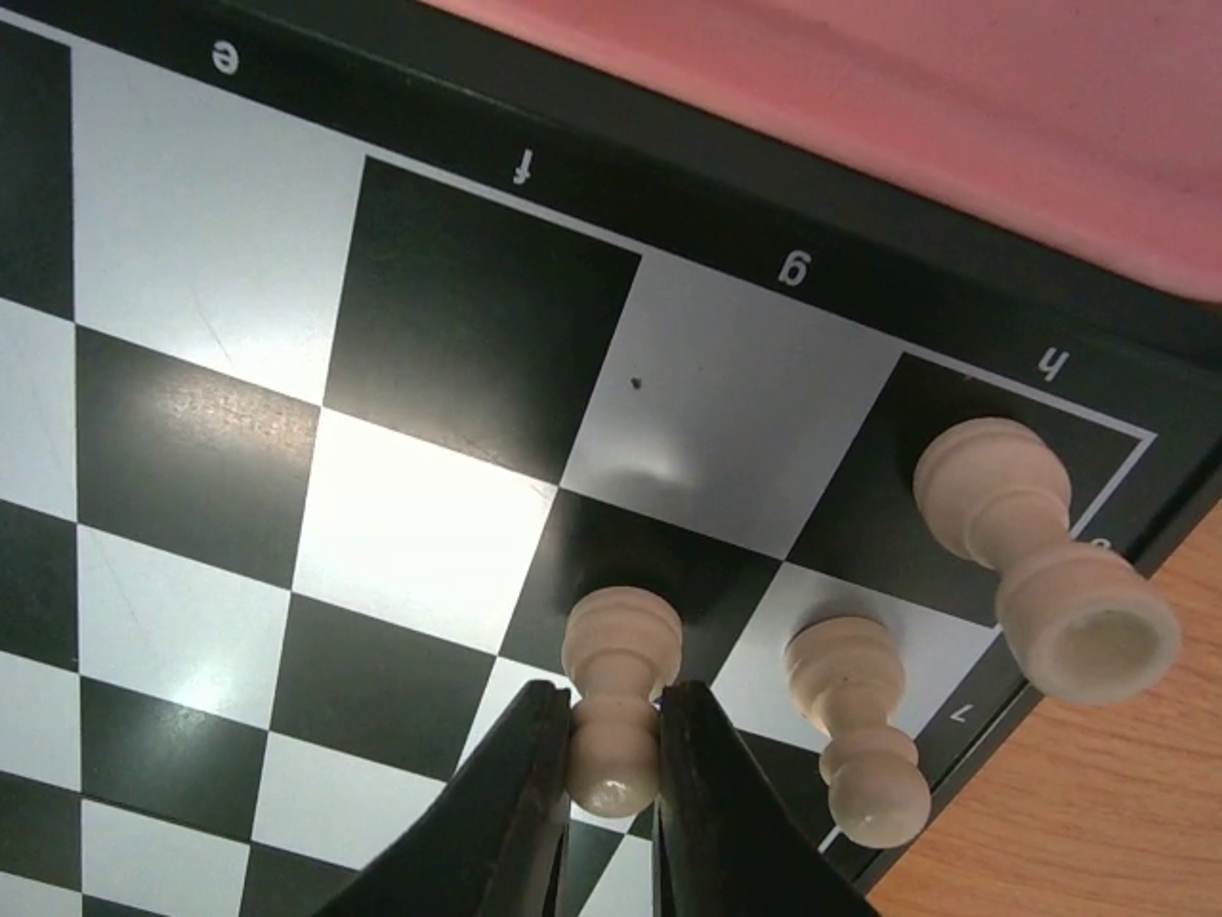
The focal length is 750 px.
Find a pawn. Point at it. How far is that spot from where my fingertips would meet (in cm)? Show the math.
Where the fingertips would meet: at (620, 722), depth ≈ 9.5 cm
Pawn: at (621, 654), depth ≈ 9.5 cm
Forward = object depth − fingertip depth = 9.5 − 9.5 = 0.0 cm
Right of the fingertips ≈ 0.0 cm
Down from the fingertips ≈ -0.9 cm
Total distance = √(forward² + right² + down²) = √(0.0² + 0.0² + (-0.9)²) = 0.9 cm
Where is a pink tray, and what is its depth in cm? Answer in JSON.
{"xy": [1058, 119], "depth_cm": 8.5}
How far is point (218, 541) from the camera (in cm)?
10.6
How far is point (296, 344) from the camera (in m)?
0.090
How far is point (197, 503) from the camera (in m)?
0.103
